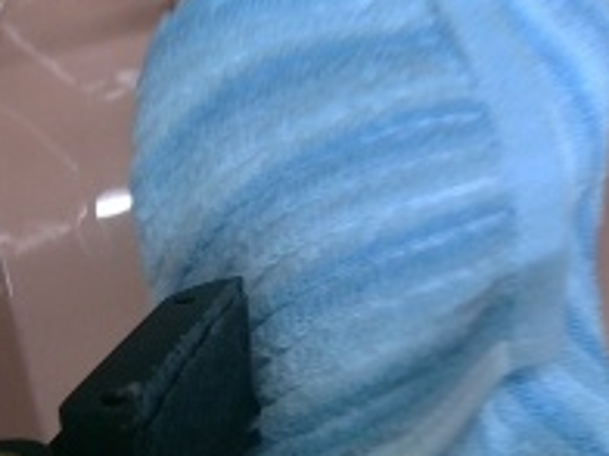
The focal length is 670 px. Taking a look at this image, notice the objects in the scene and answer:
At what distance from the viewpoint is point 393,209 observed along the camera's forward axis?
0.092 metres

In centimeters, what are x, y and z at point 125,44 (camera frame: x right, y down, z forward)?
(-4.7, -4.9, 19.4)

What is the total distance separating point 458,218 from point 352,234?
0.049 feet

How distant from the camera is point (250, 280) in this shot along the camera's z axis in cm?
9.3

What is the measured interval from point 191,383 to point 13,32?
0.492ft

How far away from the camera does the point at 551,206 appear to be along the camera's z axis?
0.095 meters

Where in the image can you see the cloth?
[411,262]

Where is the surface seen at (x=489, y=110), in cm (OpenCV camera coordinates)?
(2.7, -1.7, 9.8)

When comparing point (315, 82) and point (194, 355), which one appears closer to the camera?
point (194, 355)

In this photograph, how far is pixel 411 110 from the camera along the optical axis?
0.097m

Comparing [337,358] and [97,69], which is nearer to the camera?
[337,358]

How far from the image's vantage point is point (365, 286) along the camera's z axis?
9.0 centimetres

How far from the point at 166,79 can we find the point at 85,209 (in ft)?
0.284

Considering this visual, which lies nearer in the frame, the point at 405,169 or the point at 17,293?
the point at 405,169

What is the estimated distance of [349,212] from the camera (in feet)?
0.302

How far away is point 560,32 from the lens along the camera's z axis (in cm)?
12.7

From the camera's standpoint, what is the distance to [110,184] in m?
0.185

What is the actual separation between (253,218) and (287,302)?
1.3 cm
